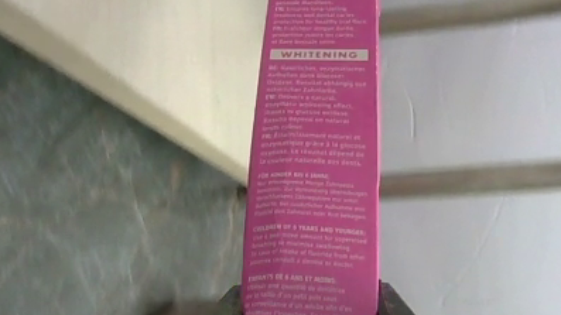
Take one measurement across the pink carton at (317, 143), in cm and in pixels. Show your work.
Physical size ~ 3.1 cm
Opposite edges: (253, 143), (379, 144)
Size in the image = sqrt((379 - 253)**2 + (144 - 143)**2) = 126 px
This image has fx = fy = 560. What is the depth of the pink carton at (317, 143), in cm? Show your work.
Distance from the camera = focal length * physical size / size in the image = 560 * 3.1 / 126 = 13.8 cm
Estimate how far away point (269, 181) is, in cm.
13.3
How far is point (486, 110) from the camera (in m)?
0.65
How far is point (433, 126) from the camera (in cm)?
66.2
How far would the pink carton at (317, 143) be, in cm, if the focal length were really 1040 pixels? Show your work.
Distance from the camera = focal length * physical size / size in the image = 1040 * 3.1 / 126 = 25.6 cm
